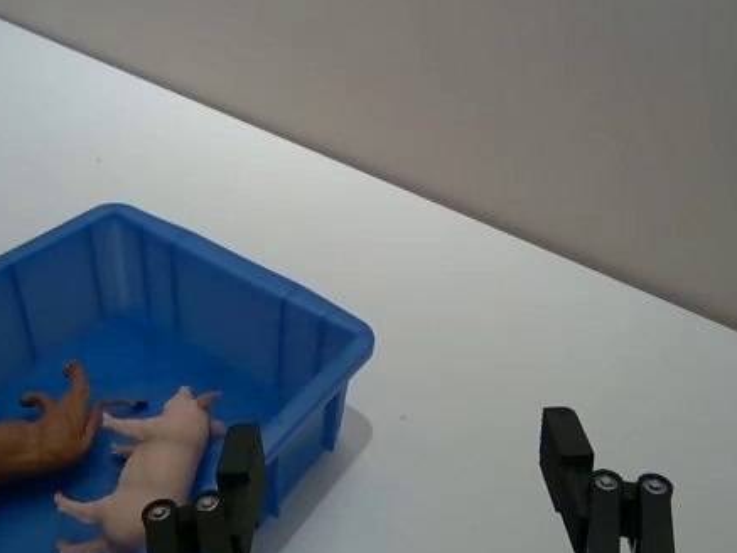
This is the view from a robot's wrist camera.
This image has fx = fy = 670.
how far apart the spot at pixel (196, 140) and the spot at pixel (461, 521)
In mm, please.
about 410 mm
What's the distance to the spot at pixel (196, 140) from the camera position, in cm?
about 59.0 cm
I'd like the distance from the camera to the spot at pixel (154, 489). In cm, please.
about 28.2 cm
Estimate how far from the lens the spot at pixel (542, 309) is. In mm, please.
about 460 mm
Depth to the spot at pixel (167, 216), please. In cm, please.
about 49.7 cm
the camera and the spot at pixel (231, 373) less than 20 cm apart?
nope
